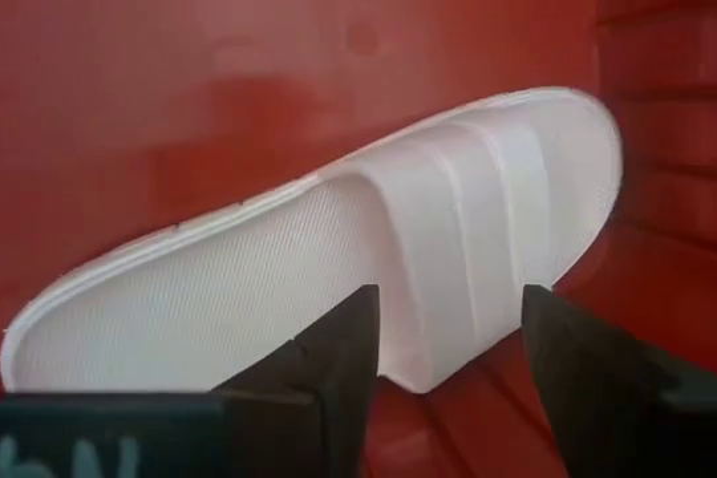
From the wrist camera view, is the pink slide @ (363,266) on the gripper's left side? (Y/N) Y.
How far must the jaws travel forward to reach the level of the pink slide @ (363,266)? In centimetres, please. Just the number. 6
